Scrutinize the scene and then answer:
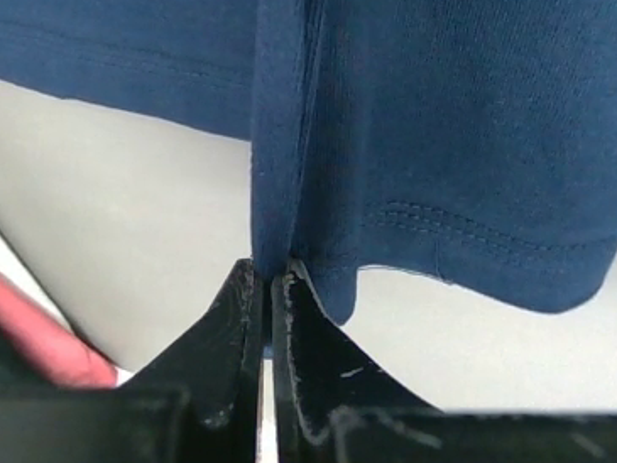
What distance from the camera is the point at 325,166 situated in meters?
0.16

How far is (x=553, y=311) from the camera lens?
189mm

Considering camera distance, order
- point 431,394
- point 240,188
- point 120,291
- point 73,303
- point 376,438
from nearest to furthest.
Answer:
point 376,438
point 240,188
point 431,394
point 120,291
point 73,303

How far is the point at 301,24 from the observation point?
13.7 cm

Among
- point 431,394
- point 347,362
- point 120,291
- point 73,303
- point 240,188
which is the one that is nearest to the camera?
point 347,362

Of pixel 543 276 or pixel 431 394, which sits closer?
pixel 543 276

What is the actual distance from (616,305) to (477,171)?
0.07m

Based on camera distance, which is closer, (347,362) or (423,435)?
(423,435)

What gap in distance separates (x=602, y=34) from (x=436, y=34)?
34mm

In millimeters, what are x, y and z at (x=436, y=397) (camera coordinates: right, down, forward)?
(51, 67, 274)

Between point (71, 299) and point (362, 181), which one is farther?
point (71, 299)

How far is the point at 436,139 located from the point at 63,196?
0.17 meters

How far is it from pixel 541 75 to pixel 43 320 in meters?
0.27

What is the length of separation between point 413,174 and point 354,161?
2.0 centimetres

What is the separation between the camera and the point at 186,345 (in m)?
0.10

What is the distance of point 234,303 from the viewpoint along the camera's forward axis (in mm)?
116

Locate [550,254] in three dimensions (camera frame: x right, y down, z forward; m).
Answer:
(0.062, 0.006, 0.175)

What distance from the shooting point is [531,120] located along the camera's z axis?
152 mm

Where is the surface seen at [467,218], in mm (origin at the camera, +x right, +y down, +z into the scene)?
(42, -4, 178)

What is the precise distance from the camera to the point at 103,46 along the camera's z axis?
0.19 metres

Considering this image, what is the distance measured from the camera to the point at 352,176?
165 millimetres

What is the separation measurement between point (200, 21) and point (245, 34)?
1.4 centimetres

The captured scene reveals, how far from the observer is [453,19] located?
0.471 ft
